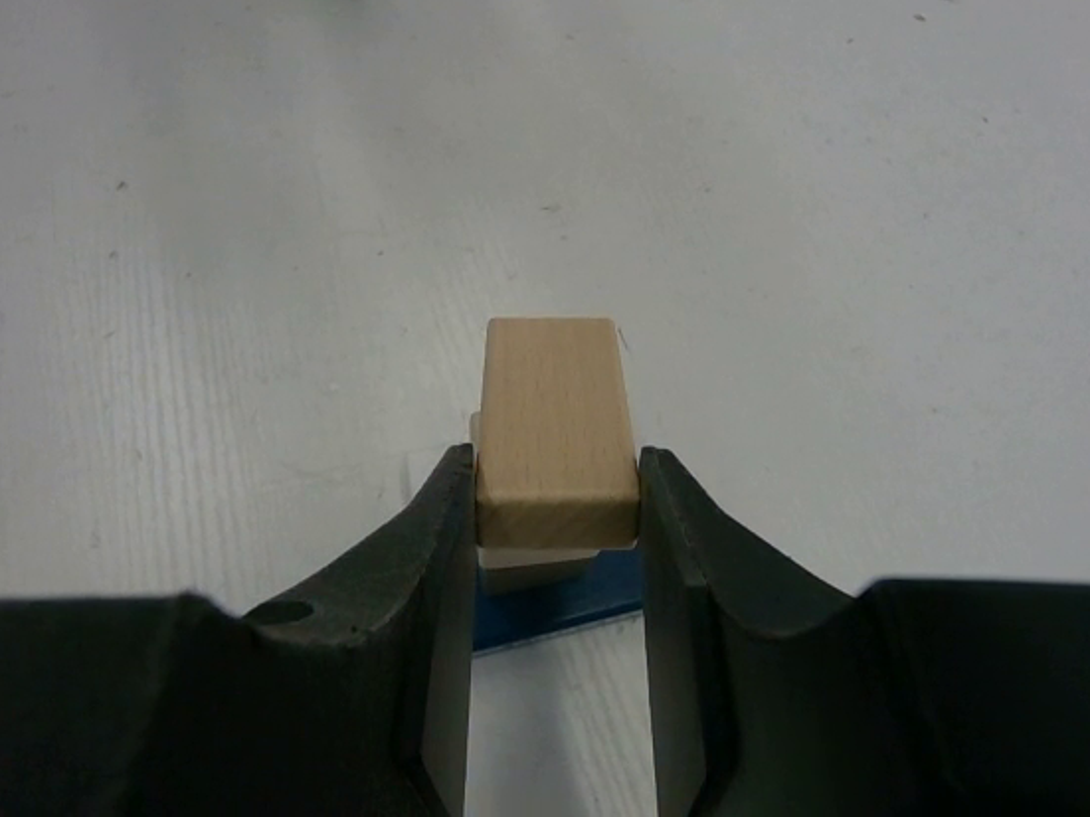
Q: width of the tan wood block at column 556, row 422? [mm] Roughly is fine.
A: 28
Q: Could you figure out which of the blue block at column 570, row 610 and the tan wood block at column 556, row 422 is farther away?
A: blue block
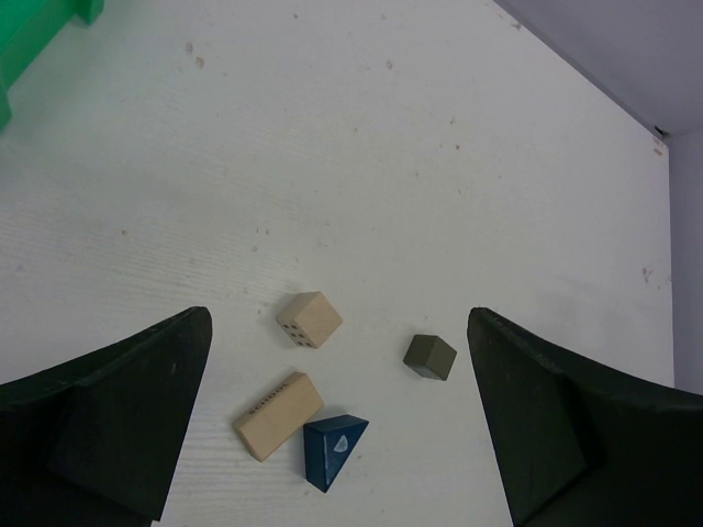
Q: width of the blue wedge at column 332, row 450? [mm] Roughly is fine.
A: 37
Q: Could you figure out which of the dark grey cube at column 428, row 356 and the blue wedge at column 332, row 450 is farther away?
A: dark grey cube
